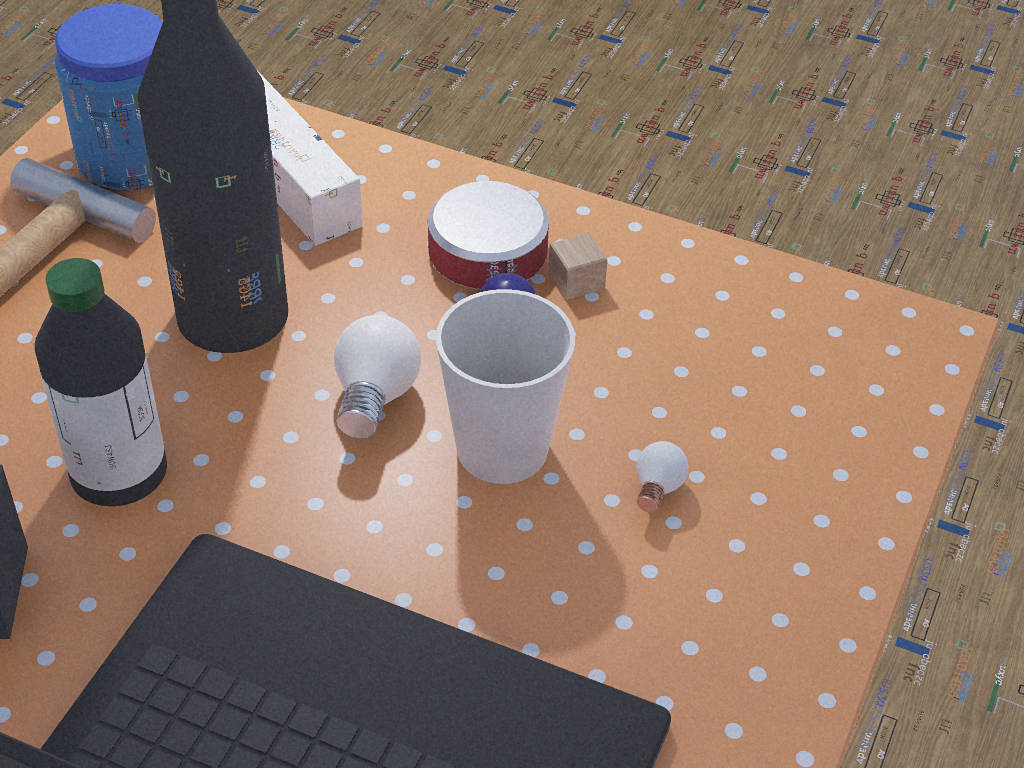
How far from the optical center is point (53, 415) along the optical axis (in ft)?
3.144

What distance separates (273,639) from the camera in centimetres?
92.1

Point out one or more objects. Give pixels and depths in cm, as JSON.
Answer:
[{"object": "bottle", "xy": [99, 389], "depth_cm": 92.5}, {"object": "bulb", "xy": [659, 473], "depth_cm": 99.4}]

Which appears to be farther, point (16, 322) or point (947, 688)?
point (947, 688)

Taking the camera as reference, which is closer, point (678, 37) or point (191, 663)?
point (191, 663)

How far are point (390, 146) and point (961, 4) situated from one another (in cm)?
161.4

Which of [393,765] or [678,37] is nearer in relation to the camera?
[393,765]

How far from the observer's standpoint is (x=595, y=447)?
1041mm

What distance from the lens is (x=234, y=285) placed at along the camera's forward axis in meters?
1.049

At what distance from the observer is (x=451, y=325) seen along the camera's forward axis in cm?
98.4

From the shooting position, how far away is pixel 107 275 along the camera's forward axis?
114.1 cm

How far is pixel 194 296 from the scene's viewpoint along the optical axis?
1.058m

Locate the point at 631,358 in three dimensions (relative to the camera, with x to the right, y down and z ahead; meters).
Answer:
(0.080, -0.017, 1.097)

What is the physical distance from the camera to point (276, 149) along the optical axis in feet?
3.834

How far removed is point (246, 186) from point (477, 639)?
311 millimetres

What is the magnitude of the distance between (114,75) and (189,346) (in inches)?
7.85

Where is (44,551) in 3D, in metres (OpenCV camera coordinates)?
(-0.280, 0.100, 0.975)

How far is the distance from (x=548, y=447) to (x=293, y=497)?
161mm
